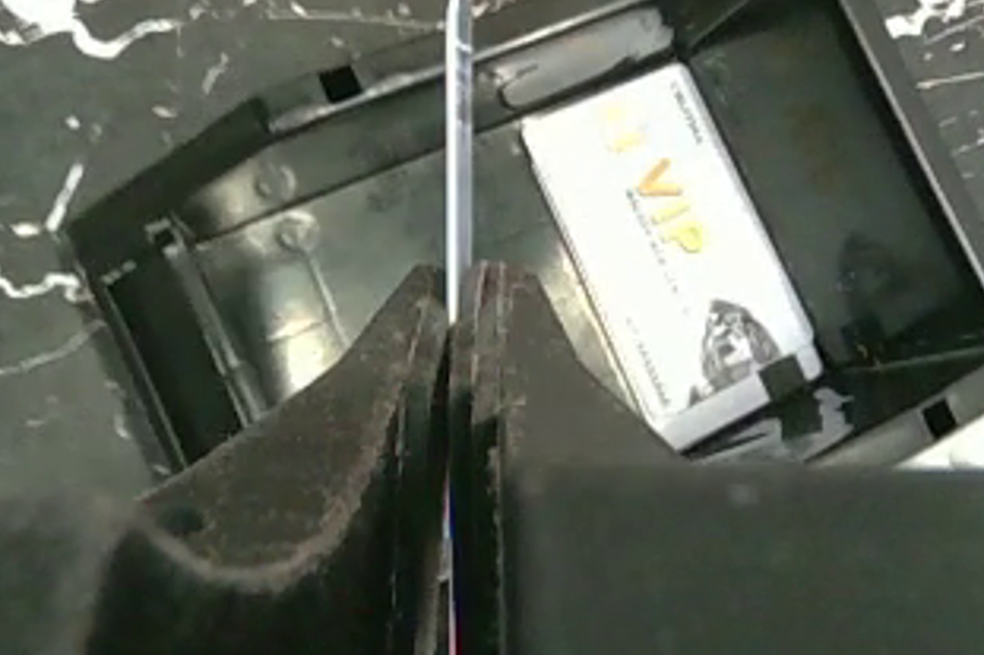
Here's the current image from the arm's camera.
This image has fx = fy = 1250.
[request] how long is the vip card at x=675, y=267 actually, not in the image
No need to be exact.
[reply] 4 in
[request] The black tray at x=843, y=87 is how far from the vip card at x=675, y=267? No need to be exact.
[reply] 3 in
